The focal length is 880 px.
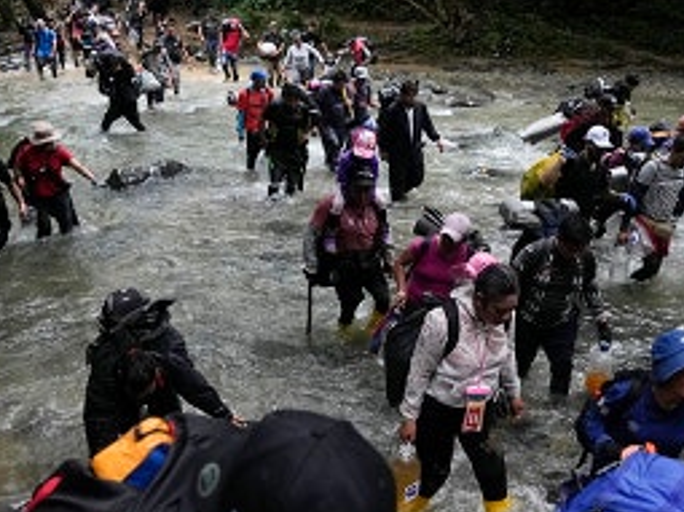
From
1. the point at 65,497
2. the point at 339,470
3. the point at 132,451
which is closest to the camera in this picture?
the point at 339,470

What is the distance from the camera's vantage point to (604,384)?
433cm

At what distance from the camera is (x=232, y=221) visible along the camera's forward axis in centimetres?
1187

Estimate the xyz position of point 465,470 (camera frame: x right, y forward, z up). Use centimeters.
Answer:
(85, 596, -147)

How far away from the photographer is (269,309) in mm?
8905

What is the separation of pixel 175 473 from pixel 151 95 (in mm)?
18109

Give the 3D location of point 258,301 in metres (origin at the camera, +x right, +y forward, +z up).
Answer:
(-0.82, 9.13, -0.47)

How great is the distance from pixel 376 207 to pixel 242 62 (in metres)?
19.9

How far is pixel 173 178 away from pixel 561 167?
7.29 meters

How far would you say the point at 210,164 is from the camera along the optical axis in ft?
48.5

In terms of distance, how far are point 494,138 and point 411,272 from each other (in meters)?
10.4

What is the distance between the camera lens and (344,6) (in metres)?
31.9

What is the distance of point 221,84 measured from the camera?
22.7m

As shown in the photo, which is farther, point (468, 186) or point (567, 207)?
point (468, 186)

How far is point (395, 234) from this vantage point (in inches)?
434

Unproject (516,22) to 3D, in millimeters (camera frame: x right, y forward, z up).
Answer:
(5519, 27618, 7321)

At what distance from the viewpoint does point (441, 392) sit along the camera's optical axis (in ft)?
15.7

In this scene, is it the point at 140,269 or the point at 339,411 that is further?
the point at 140,269

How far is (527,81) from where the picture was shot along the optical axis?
22.3 meters

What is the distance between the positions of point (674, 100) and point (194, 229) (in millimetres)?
13432

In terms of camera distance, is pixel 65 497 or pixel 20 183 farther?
pixel 20 183

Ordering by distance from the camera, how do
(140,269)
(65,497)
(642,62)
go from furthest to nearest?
(642,62) > (140,269) > (65,497)

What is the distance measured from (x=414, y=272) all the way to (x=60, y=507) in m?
4.70
